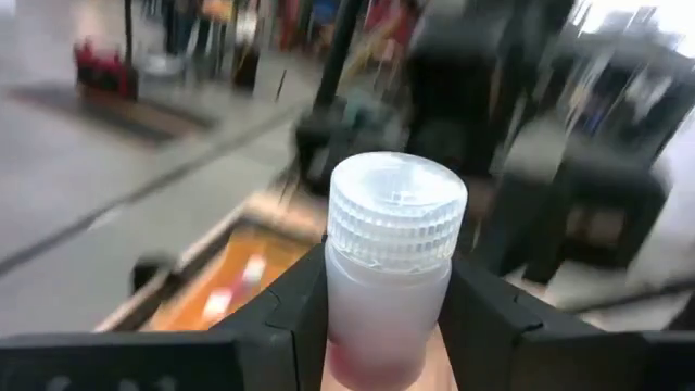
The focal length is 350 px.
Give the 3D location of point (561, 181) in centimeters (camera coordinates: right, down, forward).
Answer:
(8.9, -0.7, 14.7)

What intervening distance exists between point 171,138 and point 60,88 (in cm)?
122.7

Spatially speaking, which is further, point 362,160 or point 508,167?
point 508,167

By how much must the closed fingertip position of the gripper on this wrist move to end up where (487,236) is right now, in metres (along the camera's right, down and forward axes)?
(0.047, -0.004, 0.036)

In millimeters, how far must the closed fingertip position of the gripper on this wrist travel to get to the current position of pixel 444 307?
25

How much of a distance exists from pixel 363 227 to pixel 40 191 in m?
2.430

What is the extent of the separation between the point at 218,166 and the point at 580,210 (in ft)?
8.801

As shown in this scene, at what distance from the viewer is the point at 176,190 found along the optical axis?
7.177ft

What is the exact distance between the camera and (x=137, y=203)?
1978 millimetres

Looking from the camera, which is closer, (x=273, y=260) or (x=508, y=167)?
(x=508, y=167)

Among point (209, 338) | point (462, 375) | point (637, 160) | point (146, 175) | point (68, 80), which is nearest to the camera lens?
point (209, 338)

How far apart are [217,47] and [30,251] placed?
3.234 metres

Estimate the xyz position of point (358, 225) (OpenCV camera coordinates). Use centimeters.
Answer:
(0.2, 0.5, 7.1)

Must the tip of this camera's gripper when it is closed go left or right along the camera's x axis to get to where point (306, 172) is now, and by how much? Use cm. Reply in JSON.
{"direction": "left", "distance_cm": 3.7}

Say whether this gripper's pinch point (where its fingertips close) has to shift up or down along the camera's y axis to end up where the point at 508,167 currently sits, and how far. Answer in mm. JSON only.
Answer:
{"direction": "up", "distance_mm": 33}

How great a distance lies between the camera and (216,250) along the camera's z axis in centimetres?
58.9

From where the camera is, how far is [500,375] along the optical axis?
0.065 m

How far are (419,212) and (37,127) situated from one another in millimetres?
3246

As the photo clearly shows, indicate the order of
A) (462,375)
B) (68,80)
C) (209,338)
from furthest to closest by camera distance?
(68,80) > (462,375) > (209,338)

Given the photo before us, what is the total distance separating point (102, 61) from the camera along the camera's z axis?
290.3 centimetres

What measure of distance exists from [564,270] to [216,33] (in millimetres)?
4575

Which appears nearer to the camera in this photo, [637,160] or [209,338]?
[209,338]

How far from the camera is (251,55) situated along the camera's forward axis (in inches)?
161.96

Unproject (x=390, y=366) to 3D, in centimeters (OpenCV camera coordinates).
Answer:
(1.0, 4.4, 9.1)

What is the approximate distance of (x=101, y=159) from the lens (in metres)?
2.274

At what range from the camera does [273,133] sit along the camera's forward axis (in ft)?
11.400

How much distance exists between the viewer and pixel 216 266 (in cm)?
56.3
